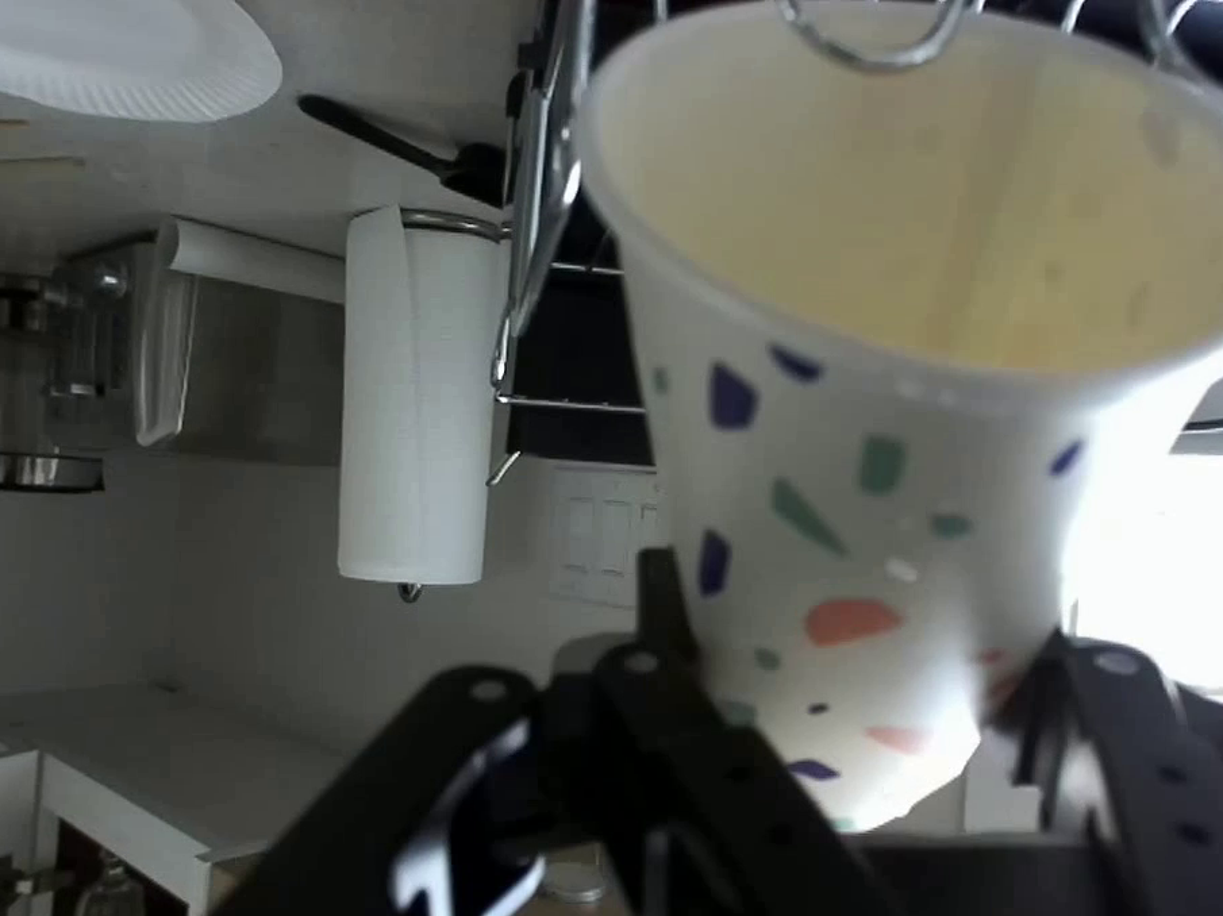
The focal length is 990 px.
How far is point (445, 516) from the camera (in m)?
0.78
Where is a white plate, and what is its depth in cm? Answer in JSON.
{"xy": [122, 58], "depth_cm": 51.4}
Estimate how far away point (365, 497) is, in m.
0.78
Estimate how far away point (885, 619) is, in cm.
11.0
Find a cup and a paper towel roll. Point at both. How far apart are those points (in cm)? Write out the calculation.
Cup: at (856, 403), depth ≈ 8.6 cm
Paper towel roll: at (423, 272), depth ≈ 77.0 cm
Gap across the image ≈ 24.3 cm
Depth gap = 77.0 - 8.6 = 68.4 cm
Distance = √(gap across the image² + depth gap²) = √(24.3² + 68.4²) = 72.6 cm
